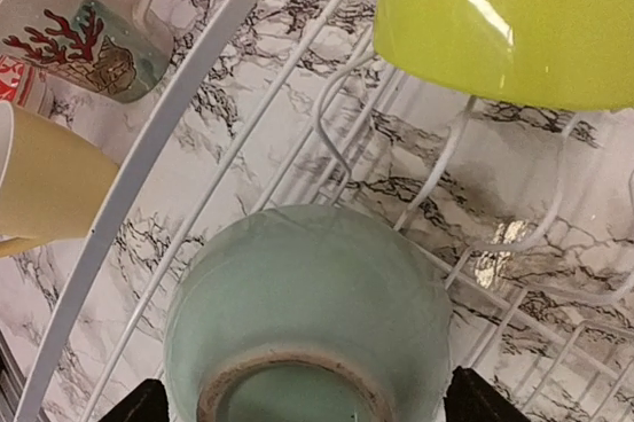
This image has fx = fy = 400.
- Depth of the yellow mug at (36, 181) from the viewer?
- Around 7 inches.
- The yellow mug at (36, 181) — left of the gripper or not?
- Yes.
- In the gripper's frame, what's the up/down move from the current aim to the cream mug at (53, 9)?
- 4 inches up in the tool frame.
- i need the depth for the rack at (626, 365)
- It's about 5 inches away.
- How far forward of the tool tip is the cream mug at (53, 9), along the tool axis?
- 6 inches.
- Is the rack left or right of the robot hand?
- I'm going with right.
